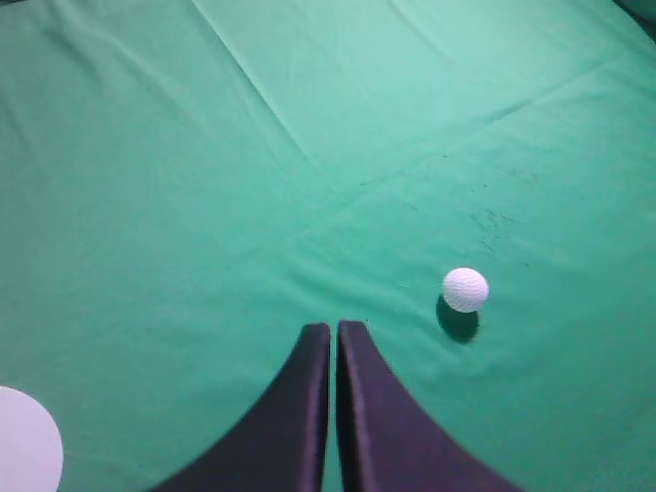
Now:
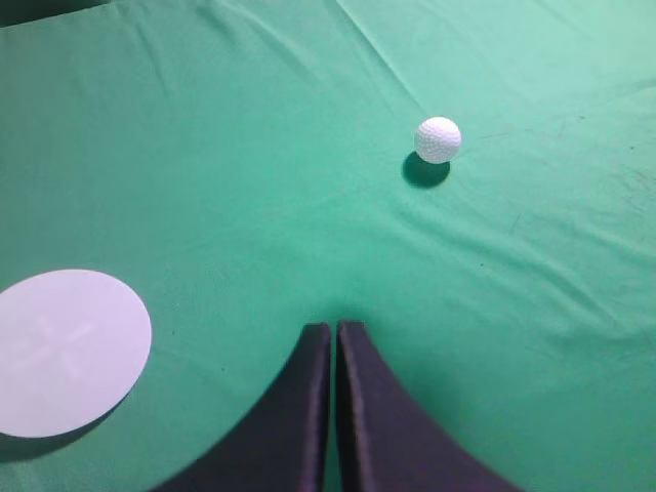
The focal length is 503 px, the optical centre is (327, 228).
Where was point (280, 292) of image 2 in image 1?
[185, 376]
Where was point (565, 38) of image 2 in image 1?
[430, 65]
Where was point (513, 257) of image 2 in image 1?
[390, 309]
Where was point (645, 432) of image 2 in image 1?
[492, 453]
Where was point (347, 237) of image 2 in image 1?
[245, 307]
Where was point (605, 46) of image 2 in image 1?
[464, 74]
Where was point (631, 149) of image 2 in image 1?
[484, 186]
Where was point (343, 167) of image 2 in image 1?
[234, 229]
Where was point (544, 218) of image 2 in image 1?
[415, 266]
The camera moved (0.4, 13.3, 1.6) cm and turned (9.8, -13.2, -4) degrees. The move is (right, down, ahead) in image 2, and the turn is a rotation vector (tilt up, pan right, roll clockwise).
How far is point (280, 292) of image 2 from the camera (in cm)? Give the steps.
In image 1: (185, 376)
Lens distortion: small
Corrected for the turn = (185, 376) rotated by (-9.8, 13.2, 4) degrees = (286, 461)
Disparity in y = 461 - 292 = 169 px
Pixels from centre = 461 - 228 = 233 px
Depth = (focal length * move down - pixels from centre * move ahead) / disparity = (503 * 13.3 - 233 * 1.6) / 169 = (6689.9 - 372.8) / 169 = 6317.1 / 169 = 37.4 cm
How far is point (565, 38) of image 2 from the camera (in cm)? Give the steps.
In image 1: (430, 65)
Lens distortion: small
Corrected for the turn = (430, 65) rotated by (-9.8, 13.2, 4) degrees = (561, 159)
Disparity in y = 159 - 38 = 121 px
Pixels from centre = 159 - 228 = -69 px
Depth = (focal length * move down - pixels from centre * move ahead) / disparity = (503 * 13.3 - (-69) * 1.6) / 121 = (6689.9 - (-110.4)) / 121 = 6800.3 / 121 = 56.2 cm
